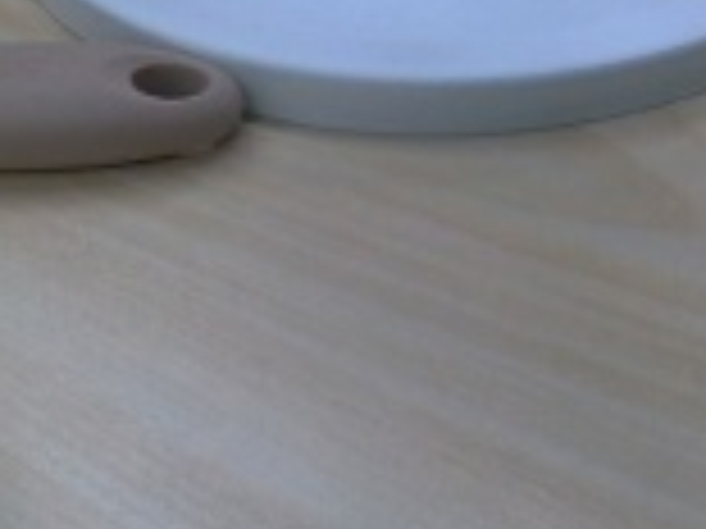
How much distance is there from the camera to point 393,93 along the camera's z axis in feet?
0.552

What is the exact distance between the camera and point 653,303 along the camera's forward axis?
150mm

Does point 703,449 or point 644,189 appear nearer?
point 703,449

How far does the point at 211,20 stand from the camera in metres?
0.179

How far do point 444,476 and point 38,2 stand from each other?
0.427 ft

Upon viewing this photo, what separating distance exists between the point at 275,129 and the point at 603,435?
7.8 centimetres

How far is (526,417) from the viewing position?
0.140m

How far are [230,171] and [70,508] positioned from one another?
6.5 centimetres

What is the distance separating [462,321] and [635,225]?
0.107ft

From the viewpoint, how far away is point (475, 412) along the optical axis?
0.462 ft

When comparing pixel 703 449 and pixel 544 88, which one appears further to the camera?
pixel 544 88

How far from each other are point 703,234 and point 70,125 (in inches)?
4.09

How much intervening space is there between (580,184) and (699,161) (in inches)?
0.77

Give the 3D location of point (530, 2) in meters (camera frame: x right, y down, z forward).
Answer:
(0.030, -0.044, 0.176)

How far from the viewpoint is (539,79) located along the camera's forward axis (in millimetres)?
166

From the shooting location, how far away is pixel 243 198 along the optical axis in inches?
6.59

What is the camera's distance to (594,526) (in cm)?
12.9

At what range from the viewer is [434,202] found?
164 mm

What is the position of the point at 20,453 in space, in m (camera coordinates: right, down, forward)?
(-0.049, 0.028, 0.141)

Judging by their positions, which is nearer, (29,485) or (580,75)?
(29,485)

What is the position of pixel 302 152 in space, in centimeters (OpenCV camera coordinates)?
(-0.9, -1.9, 17.3)
